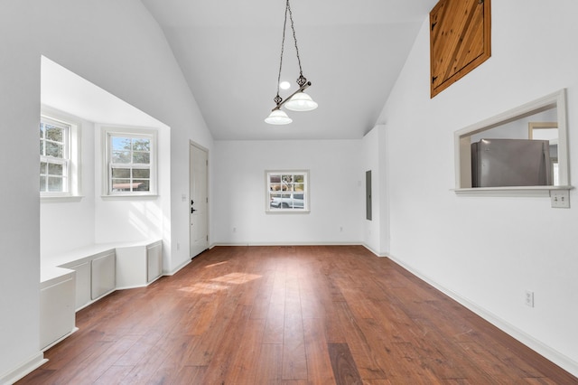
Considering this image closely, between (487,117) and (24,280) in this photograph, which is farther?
(487,117)

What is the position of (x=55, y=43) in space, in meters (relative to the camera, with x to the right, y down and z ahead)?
(-1.85, -1.18, 2.18)

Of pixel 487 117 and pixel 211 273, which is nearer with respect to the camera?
pixel 487 117

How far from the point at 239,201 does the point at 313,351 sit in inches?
192

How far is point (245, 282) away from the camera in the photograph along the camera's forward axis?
155 inches

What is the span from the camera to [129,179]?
166 inches

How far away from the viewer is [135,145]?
423 centimetres

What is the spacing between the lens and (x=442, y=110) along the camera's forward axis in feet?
11.3

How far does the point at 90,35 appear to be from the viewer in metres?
2.56

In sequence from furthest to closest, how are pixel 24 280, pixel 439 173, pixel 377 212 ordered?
pixel 377 212, pixel 439 173, pixel 24 280

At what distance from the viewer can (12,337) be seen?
72.4 inches

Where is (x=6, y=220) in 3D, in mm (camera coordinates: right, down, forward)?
(-1882, 184, 1836)

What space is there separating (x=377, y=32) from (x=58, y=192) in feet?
16.3

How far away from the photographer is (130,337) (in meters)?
2.43

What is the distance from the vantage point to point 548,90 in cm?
205

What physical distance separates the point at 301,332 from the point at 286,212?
168 inches

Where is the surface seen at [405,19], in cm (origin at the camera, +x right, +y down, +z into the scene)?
(168, -248, 395)

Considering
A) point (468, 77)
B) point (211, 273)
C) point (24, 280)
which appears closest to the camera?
point (24, 280)

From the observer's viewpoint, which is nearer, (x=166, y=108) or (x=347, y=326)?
(x=347, y=326)

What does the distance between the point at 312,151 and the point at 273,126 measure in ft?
3.79

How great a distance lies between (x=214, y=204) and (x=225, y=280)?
294 cm

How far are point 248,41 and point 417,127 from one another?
2.90 metres

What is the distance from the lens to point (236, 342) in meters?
2.32
